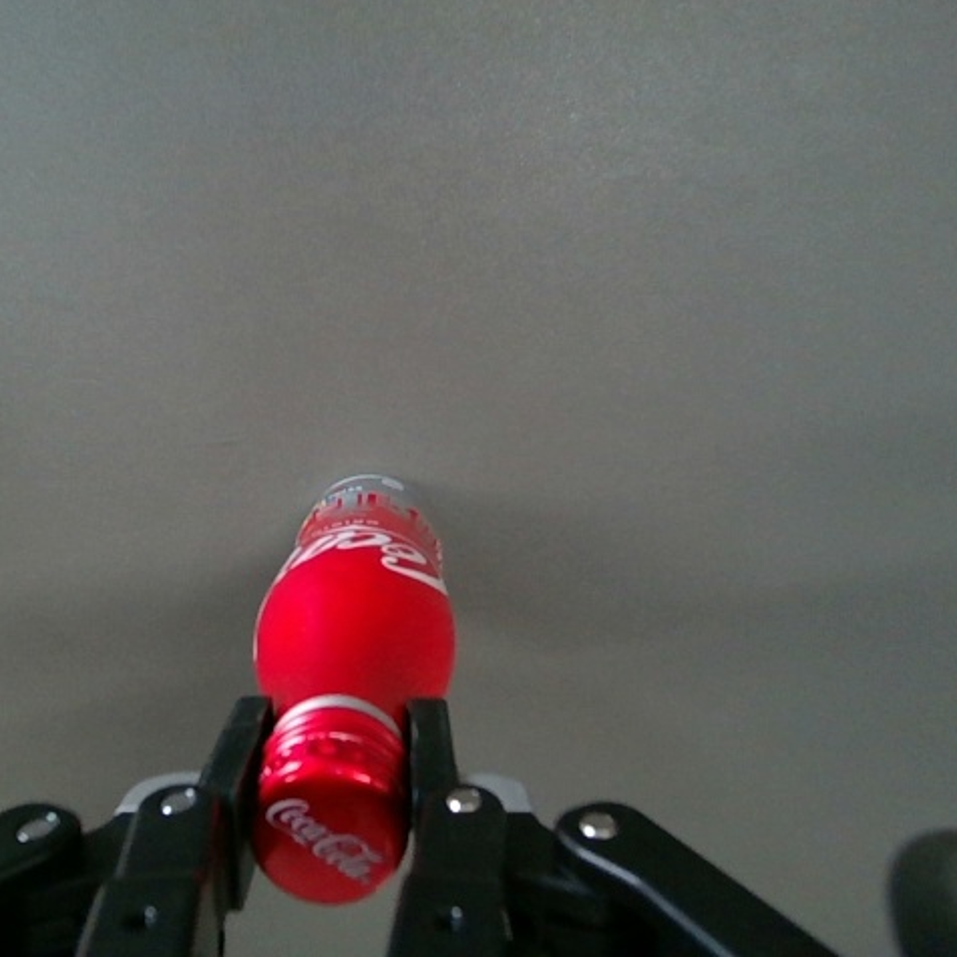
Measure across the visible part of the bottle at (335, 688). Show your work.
True span ≈ 3.8 cm
Endpoints: (262, 688), (445, 688)
Span in pixels = 445 − 262 = 183 px
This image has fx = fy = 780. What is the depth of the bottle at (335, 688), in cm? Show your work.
Depth = focal length × true span ÷ span in pixels = 780 × 3.8 ÷ 183 = 16.2 cm
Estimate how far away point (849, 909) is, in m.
0.327
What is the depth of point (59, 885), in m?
0.099
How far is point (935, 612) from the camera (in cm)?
30.6
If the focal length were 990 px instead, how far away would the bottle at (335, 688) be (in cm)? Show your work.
Depth = focal length × true span ÷ span in pixels = 990 × 3.8 ÷ 183 = 20.6 cm
